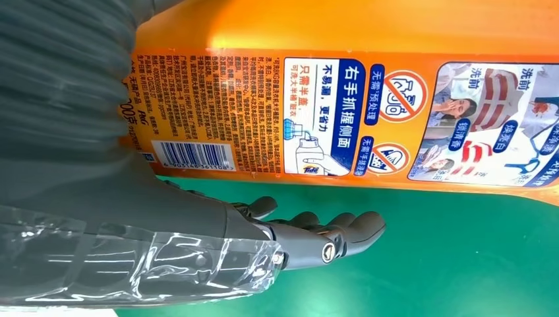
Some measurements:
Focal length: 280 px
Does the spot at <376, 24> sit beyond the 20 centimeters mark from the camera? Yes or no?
no
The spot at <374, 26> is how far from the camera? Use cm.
about 9.5 centimeters
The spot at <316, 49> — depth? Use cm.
about 9.7 centimeters
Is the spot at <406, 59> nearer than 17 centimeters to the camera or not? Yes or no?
yes
